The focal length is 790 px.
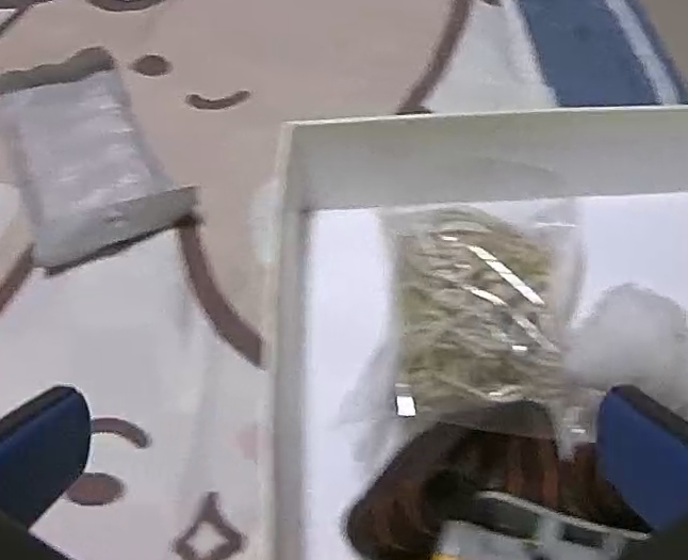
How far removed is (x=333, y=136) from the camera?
0.319 metres

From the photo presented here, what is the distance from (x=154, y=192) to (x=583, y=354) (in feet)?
0.673

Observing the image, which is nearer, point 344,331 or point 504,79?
point 344,331

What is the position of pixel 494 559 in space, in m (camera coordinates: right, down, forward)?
(0.039, 0.074, 0.198)

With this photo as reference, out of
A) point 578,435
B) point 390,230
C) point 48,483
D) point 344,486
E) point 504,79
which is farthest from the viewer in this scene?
point 504,79

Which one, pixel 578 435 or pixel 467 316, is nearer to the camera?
pixel 578 435

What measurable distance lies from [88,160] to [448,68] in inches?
7.42

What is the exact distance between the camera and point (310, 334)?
31.1 cm

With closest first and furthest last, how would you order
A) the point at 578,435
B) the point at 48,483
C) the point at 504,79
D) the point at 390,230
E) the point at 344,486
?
the point at 48,483 < the point at 578,435 < the point at 344,486 < the point at 390,230 < the point at 504,79

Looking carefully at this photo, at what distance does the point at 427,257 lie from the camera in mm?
292

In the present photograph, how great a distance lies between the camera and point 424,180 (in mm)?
338

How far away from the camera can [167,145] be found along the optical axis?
0.396m

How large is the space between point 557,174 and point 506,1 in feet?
0.517

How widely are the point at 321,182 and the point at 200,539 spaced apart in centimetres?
15.6

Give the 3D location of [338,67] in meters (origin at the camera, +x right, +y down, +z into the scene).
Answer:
(-0.003, -0.114, 0.417)

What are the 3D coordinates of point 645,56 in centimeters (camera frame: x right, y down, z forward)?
(17.1, -12.3, 41.2)

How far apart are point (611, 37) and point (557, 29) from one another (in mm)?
32

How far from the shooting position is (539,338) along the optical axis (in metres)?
0.265

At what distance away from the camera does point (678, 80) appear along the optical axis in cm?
40.2

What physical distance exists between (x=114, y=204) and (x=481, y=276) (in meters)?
0.168

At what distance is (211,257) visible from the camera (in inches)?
13.80

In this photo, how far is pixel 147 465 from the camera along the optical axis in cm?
28.7

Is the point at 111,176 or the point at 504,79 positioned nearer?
the point at 111,176
